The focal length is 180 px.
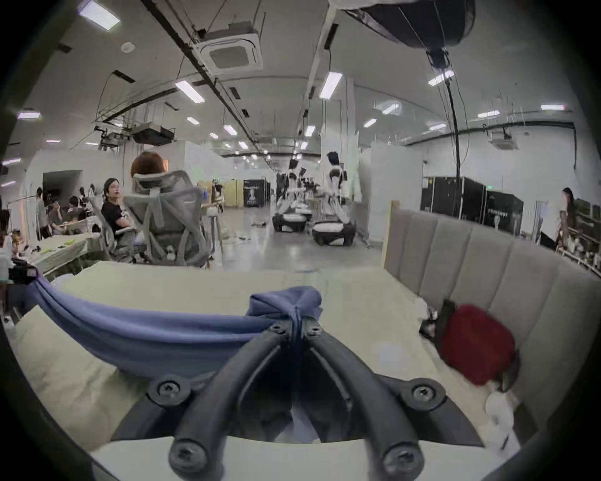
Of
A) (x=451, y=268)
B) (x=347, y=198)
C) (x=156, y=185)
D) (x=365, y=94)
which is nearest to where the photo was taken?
(x=451, y=268)

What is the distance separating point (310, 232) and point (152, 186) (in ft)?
10.443

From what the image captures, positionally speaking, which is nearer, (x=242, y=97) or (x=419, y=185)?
(x=419, y=185)

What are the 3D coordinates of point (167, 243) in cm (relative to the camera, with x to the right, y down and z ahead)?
(-85.6, 1.5, 94.6)

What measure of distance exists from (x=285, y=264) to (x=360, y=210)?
190.5 cm

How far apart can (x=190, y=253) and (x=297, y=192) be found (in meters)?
2.730

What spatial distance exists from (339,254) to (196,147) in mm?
6726

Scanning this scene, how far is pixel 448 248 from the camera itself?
47.2cm

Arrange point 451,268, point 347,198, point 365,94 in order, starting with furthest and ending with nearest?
point 365,94 → point 347,198 → point 451,268

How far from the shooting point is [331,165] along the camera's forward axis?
2714 mm

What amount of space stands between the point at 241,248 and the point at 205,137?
6.461m

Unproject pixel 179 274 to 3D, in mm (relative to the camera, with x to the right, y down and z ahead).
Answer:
(-621, 174, 766)

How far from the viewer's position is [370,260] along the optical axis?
228.7 centimetres

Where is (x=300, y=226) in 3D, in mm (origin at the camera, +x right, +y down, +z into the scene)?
(3, -293, 3640)

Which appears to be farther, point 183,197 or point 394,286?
point 183,197

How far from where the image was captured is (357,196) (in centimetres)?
323.2

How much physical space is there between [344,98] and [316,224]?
192.79 inches

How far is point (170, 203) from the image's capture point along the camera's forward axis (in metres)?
0.806

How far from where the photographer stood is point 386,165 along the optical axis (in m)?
2.537

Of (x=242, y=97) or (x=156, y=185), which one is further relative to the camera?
(x=242, y=97)

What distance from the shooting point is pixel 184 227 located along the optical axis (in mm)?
982

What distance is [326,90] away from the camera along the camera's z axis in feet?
10.581

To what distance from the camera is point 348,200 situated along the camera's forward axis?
300.5cm
